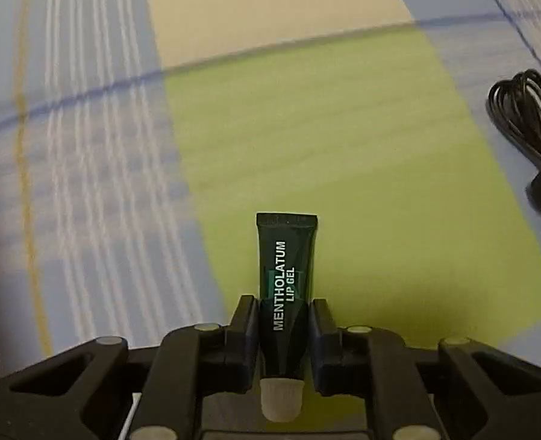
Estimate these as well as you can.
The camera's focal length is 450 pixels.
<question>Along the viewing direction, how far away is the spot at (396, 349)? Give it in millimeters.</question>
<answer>approx. 92 mm</answer>
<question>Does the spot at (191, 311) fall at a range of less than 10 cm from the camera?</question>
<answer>no</answer>
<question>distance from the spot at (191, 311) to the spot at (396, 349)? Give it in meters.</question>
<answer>approx. 0.099 m</answer>
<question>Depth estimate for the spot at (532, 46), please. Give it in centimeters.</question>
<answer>approx. 23.6 cm</answer>
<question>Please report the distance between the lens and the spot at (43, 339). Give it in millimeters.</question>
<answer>approx. 162 mm</answer>
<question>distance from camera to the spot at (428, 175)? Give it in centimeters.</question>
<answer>approx. 19.9 cm</answer>
